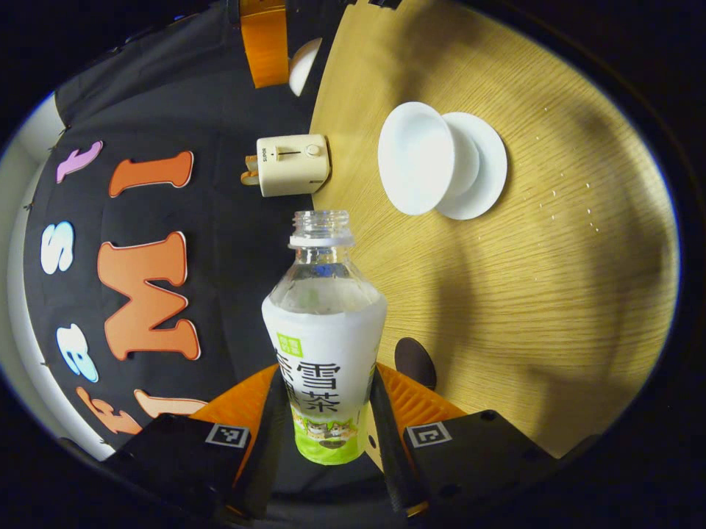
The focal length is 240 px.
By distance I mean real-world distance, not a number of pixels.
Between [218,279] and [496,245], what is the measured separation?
526 millimetres

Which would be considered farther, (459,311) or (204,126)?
(204,126)

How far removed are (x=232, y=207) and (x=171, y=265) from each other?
0.740ft

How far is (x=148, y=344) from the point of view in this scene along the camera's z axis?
363mm

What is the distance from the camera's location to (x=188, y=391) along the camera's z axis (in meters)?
0.380

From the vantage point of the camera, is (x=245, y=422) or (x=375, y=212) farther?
(x=375, y=212)

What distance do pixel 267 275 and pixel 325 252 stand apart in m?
0.470

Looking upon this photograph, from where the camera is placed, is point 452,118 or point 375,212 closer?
point 452,118

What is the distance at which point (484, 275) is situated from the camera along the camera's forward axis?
0.178 meters

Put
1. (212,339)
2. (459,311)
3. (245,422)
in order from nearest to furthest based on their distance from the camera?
(245,422)
(459,311)
(212,339)

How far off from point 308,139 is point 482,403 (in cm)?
57.4

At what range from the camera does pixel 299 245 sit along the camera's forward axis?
9.0 centimetres

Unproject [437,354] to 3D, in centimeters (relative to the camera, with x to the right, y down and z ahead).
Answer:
(9.9, 11.4, 23.4)

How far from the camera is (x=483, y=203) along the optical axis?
0.145 m

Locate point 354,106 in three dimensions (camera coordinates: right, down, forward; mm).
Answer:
(14, -319, 323)

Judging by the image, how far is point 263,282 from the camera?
51.3 centimetres

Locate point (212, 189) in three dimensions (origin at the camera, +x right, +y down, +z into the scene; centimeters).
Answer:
(-35.9, -22.6, 49.8)

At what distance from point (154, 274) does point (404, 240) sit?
0.545 meters

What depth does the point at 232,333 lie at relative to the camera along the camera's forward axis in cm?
45.9

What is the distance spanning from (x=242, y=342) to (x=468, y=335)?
1.541ft

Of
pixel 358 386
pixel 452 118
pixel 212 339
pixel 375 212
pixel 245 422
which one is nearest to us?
pixel 245 422

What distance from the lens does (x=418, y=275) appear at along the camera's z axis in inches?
10.44

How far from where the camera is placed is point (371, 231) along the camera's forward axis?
35.9 centimetres
